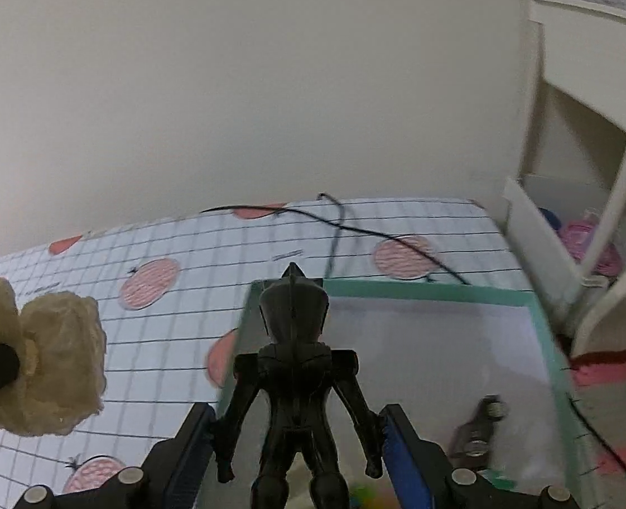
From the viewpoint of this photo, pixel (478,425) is 16.2 centimetres away.
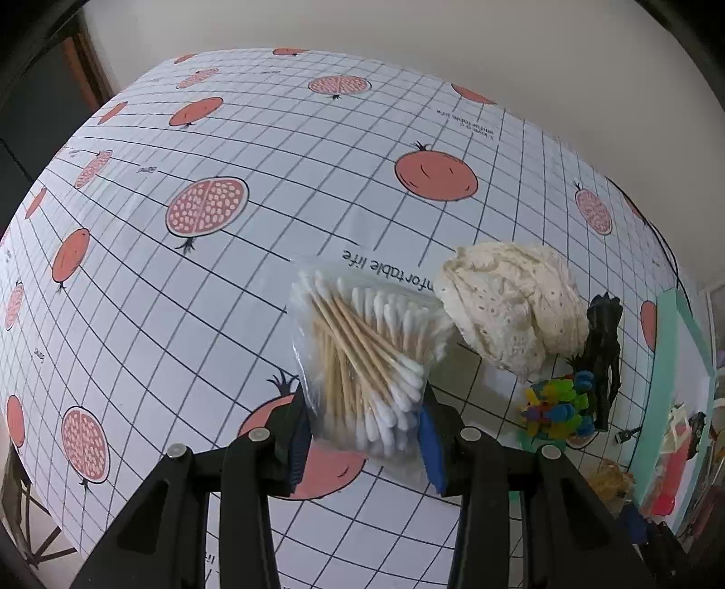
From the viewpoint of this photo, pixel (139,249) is 16.2 centimetres away.
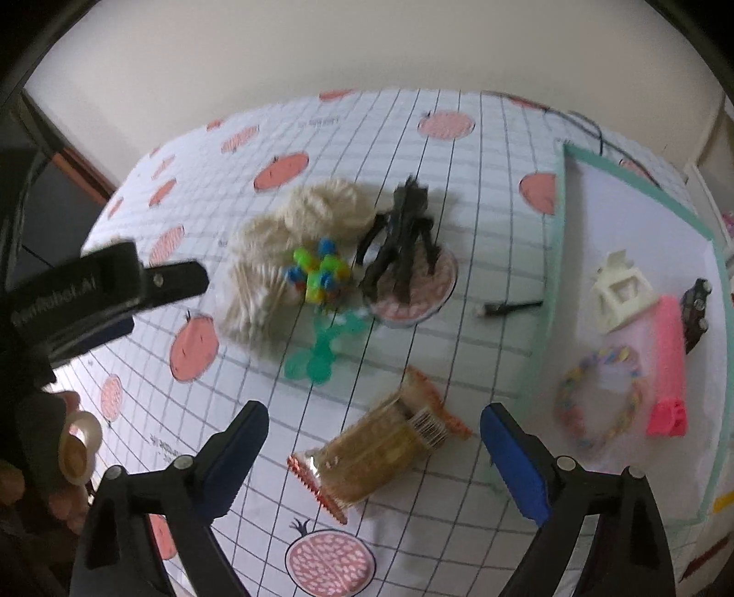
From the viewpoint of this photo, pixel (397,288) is 17.3 centimetres away.
